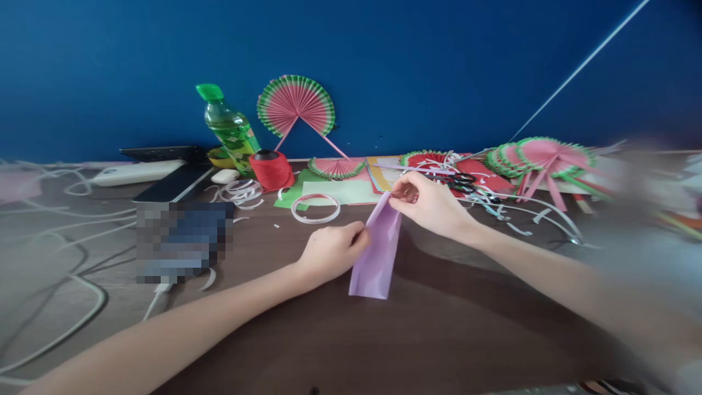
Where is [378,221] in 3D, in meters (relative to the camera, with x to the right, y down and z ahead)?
(0.045, 0.039, 0.230)

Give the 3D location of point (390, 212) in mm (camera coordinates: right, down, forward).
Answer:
(61, 23, 236)

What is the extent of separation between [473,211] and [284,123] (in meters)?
0.435

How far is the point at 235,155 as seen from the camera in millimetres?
339

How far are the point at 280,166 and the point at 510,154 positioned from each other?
0.506 meters

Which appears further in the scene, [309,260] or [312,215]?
[312,215]

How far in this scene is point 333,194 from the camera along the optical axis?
0.355 metres

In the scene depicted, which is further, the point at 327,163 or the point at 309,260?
the point at 327,163

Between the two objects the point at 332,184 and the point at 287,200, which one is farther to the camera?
the point at 332,184

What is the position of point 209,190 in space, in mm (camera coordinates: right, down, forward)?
(-281, -25, 365)

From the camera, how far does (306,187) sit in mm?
373

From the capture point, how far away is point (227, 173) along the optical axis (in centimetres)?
38.1

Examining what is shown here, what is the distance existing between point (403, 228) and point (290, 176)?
25.3cm

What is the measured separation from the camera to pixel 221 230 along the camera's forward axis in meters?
0.307

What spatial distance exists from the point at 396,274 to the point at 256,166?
315 millimetres

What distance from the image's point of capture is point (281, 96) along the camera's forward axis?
12.55 inches

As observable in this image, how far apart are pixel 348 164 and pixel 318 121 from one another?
5.29 inches

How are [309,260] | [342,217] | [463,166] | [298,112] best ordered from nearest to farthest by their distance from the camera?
[309,260]
[342,217]
[298,112]
[463,166]

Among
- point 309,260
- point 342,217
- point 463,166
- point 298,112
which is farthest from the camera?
point 463,166

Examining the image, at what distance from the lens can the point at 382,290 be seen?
0.186 m

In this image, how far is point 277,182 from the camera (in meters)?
0.344

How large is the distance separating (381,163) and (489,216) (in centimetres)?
26.3

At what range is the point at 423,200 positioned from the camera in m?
0.206
